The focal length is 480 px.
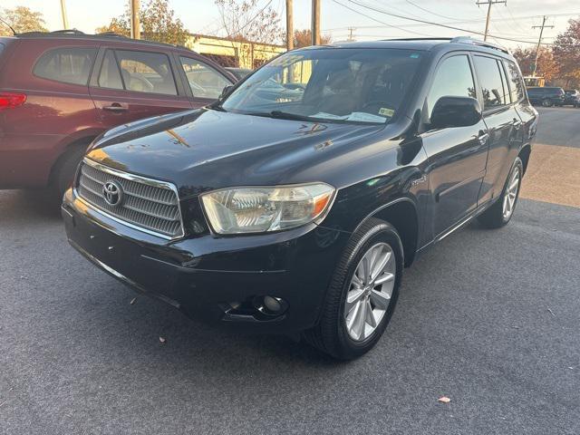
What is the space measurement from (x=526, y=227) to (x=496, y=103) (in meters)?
1.78

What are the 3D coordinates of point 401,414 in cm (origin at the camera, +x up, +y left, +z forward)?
(-98, -56, 237)

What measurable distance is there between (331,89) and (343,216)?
1.47 m

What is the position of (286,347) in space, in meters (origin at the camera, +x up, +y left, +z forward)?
(-0.79, 0.02, 2.88)

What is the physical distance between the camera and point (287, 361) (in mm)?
2758

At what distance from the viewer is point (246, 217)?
7.37ft

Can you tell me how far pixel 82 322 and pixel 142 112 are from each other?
9.33 feet

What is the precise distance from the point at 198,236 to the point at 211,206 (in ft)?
0.52

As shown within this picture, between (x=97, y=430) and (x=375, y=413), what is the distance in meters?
1.32

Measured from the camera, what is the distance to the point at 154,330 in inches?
118

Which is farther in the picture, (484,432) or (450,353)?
(450,353)

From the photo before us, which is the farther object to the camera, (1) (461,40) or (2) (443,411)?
(1) (461,40)

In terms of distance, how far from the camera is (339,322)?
2.51 metres

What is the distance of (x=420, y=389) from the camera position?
2.55 metres

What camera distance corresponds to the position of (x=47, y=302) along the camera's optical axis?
3273 millimetres

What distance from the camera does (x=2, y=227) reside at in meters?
4.68

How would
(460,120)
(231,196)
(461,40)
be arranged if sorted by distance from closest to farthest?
(231,196)
(460,120)
(461,40)

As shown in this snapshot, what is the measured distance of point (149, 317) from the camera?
3127mm

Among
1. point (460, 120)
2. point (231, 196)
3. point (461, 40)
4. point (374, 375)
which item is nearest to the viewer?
point (231, 196)

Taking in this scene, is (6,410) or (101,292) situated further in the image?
(101,292)

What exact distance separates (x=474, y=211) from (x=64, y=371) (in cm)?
336

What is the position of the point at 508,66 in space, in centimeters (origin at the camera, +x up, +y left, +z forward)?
(155, -225, 489)

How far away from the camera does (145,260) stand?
7.74ft
